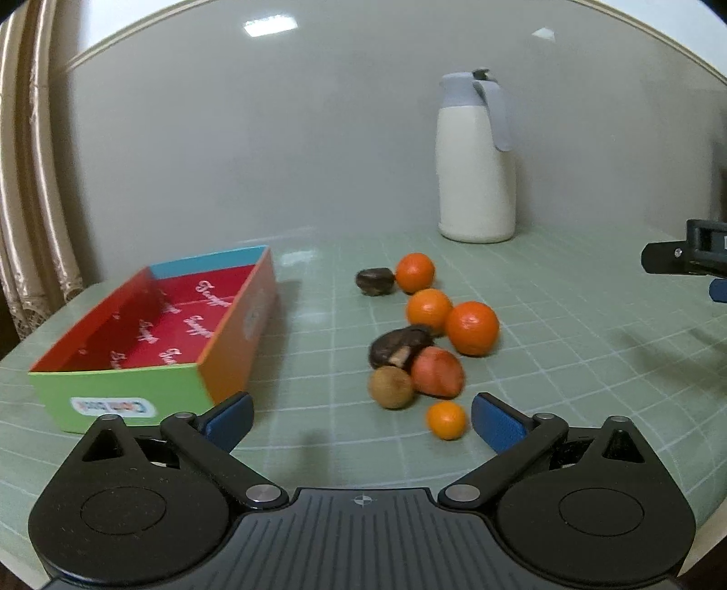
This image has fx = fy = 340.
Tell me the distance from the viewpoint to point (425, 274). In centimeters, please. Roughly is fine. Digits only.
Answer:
33
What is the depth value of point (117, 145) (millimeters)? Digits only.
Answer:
485
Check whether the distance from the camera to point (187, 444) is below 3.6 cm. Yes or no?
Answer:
No.
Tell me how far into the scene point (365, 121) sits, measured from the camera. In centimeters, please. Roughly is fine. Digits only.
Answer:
51
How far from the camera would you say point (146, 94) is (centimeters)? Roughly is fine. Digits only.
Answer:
45
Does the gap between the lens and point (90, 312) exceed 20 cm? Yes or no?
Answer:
Yes.
